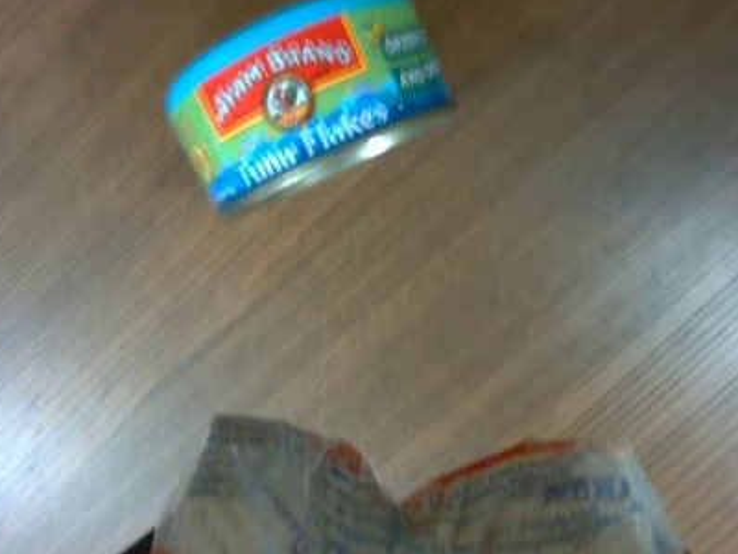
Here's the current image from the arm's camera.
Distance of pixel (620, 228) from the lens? Around 22.6 cm.
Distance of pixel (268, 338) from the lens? Around 22.7 cm.
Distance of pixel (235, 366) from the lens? Around 22.8 cm.
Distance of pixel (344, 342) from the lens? Around 22.8 cm.
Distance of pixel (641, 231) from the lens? Around 22.6 cm.
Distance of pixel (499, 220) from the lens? Around 22.3 cm.
